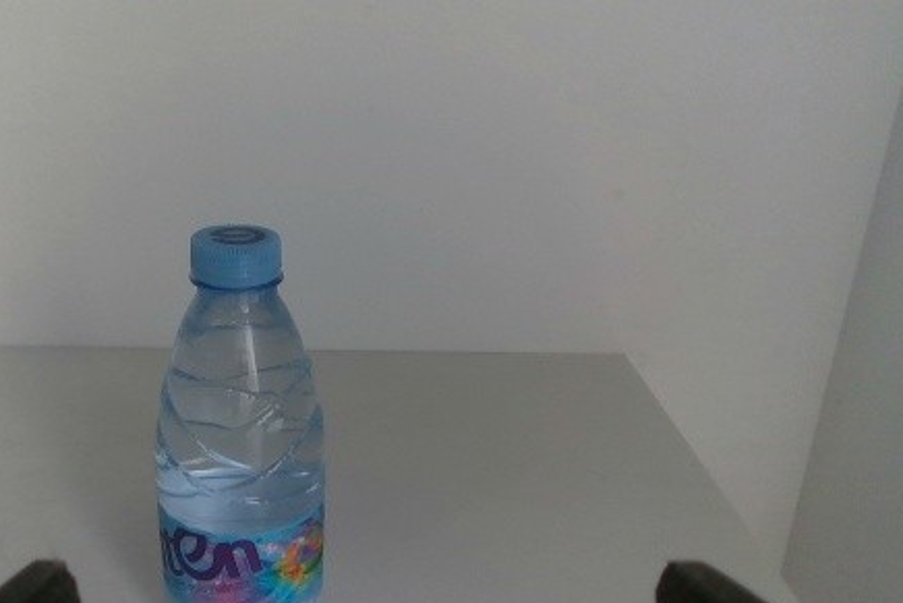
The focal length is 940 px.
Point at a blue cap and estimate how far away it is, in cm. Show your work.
Location: (235, 249)
Edge pixels: (191, 256), (280, 256)
Size in the image = 280 - 191 = 89 px
Actual size ~ 3.1 cm
Depth = focal length * actual size / size in the image = 940 * 3.1 / 89 = 32.7 cm
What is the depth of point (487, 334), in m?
0.660
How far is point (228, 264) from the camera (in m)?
0.320
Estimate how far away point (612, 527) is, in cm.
46.8
